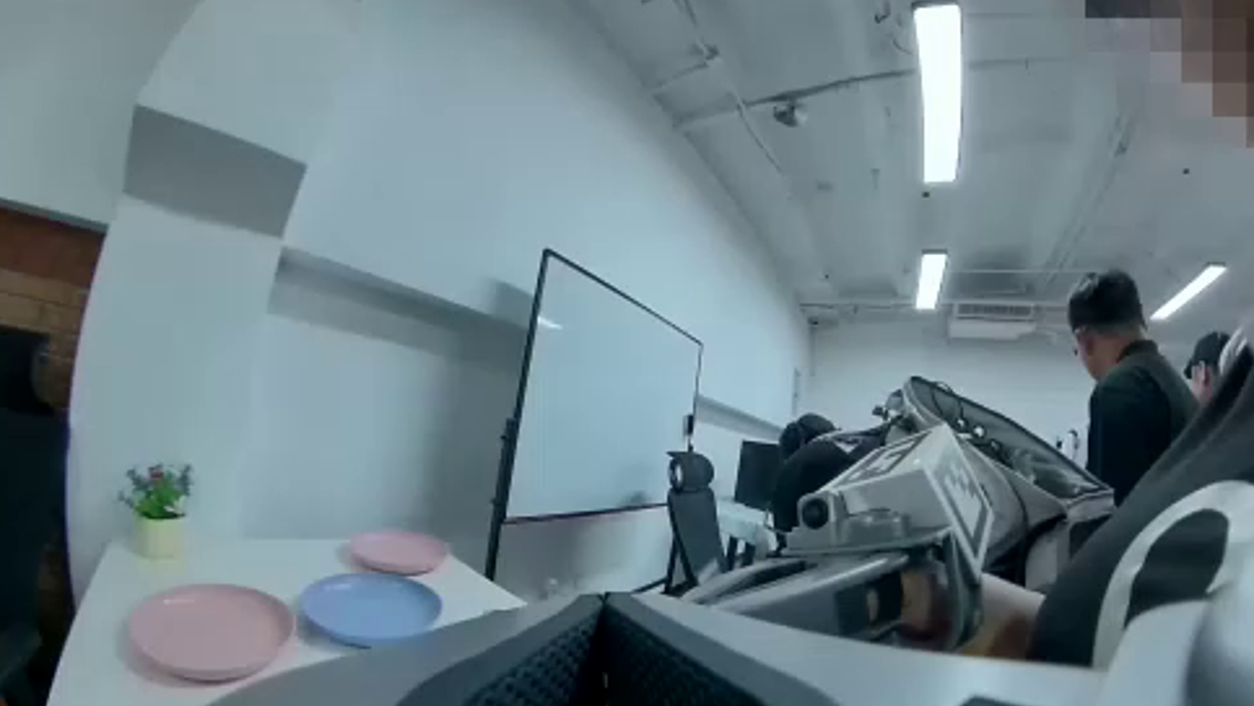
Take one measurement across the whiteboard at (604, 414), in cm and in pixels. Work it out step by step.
True size ≈ 91.9 cm
Edge pixels: (591, 513), (622, 295)
Size in pixels = √((622 − 591)² + (513 − 295)²) = 220 px
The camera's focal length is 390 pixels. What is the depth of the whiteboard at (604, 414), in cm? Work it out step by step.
Depth = focal length × true size ÷ size in pixels = 390 × 91.9 ÷ 220 = 162.9 cm
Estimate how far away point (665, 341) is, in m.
1.93
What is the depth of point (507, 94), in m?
1.27
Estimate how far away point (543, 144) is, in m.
1.44
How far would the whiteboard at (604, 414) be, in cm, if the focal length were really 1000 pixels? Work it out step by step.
Depth = focal length × true size ÷ size in pixels = 1000 × 91.9 ÷ 220 = 417.7 cm
